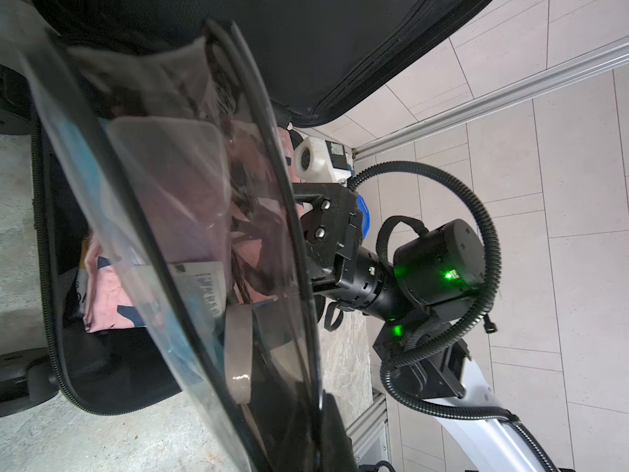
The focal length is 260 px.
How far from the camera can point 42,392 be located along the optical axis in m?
0.231

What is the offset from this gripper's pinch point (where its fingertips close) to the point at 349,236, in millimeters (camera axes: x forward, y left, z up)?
(122, -29, 53)

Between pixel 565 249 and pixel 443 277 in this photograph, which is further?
pixel 565 249

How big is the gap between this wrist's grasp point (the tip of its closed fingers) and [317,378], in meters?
0.011

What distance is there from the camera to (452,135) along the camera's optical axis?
2.343 ft

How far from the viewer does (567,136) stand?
22.56 inches

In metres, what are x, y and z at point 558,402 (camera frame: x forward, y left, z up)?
(0.567, -0.535, -0.342)

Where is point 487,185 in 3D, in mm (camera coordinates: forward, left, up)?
(662, -428, 114)

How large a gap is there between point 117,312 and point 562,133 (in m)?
0.838

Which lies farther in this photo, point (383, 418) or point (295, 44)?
point (383, 418)

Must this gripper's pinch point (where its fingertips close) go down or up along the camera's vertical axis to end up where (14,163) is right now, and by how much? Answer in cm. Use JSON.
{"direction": "up", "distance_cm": 12.6}

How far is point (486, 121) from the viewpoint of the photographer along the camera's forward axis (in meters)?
0.667

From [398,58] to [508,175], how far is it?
45.2 cm

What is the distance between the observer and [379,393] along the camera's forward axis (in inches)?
32.37

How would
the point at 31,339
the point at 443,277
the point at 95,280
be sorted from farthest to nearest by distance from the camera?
1. the point at 31,339
2. the point at 95,280
3. the point at 443,277

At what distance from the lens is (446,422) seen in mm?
285

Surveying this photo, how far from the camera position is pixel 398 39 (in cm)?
34.4

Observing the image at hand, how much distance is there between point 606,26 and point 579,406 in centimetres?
68.0

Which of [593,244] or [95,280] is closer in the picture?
[95,280]

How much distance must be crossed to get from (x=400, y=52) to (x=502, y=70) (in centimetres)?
35.5

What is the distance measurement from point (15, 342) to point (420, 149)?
2.804 feet

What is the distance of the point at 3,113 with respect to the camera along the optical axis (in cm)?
24.3

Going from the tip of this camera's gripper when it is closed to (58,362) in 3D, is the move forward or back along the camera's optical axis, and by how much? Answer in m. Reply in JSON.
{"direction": "forward", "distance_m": 0.109}

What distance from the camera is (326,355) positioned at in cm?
63.2

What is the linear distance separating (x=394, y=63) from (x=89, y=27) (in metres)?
0.347

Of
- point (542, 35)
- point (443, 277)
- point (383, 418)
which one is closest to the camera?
point (443, 277)

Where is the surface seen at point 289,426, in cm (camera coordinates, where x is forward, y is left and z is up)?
(7.0, 0.7, -4.9)
